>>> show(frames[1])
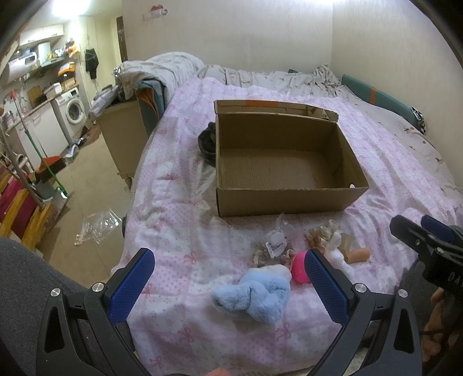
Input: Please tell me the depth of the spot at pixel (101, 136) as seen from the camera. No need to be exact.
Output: 1798 millimeters
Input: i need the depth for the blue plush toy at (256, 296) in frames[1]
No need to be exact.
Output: 161 millimeters
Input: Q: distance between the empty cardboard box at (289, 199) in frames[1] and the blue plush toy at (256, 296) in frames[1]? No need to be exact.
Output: 165 millimeters
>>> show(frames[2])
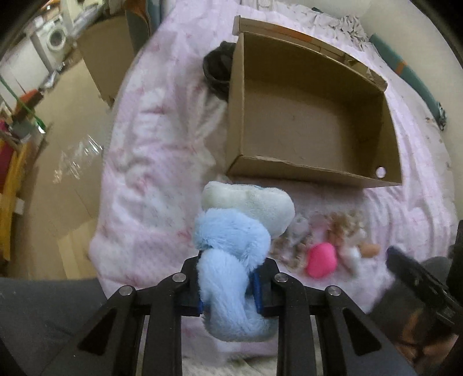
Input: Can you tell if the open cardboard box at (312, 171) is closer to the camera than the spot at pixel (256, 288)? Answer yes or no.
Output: no
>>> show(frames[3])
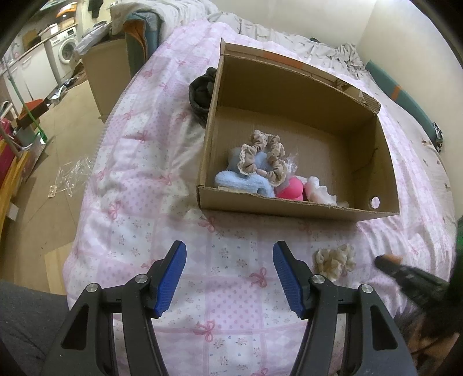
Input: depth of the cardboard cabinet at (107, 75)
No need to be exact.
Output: 513 millimeters
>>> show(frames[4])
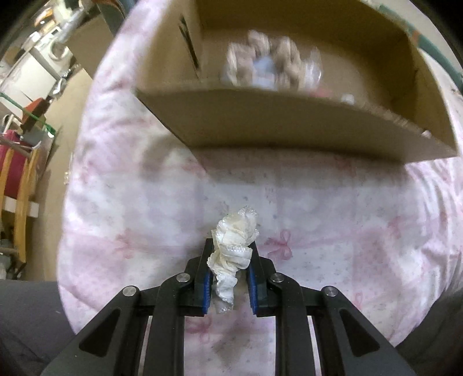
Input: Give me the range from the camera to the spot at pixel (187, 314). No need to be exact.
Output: 68 millimeters
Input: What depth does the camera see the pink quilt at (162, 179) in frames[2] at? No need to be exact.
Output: 216 millimeters
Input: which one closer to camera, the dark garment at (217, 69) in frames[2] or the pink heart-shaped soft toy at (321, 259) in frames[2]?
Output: the pink heart-shaped soft toy
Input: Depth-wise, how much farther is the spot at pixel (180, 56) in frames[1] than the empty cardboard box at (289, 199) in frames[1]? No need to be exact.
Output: 657 millimeters
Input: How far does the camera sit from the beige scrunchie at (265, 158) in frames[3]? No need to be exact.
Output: 210 millimeters
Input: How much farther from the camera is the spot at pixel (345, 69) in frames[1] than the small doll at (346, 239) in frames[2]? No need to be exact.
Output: 904 millimeters
